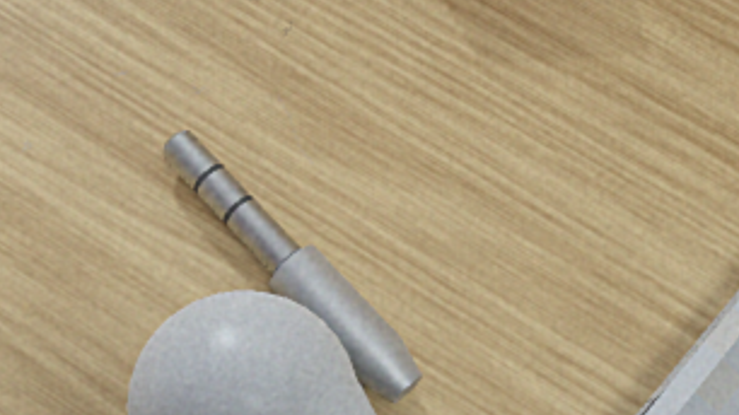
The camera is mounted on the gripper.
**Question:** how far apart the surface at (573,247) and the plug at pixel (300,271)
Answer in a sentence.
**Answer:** In the real scene, the surface at (573,247) and the plug at pixel (300,271) are separated by 5.0 cm, point to point.

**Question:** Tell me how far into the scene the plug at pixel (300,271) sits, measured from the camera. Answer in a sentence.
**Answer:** Along the camera's viewing axis, the plug at pixel (300,271) is 19.4 cm out.

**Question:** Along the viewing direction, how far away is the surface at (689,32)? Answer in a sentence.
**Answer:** Seen from the camera, the surface at (689,32) lies at a depth of 23.8 cm.

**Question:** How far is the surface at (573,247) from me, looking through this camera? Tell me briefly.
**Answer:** The depth of the surface at (573,247) is 21.4 cm.

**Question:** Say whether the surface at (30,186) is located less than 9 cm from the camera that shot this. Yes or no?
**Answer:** no

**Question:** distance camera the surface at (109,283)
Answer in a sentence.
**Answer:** The estimated depth of the surface at (109,283) from the camera is 20.0 cm.

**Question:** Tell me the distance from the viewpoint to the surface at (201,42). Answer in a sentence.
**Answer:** The z-distance from the camera to the surface at (201,42) is 22.3 cm.

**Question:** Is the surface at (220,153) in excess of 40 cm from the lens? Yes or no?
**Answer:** no

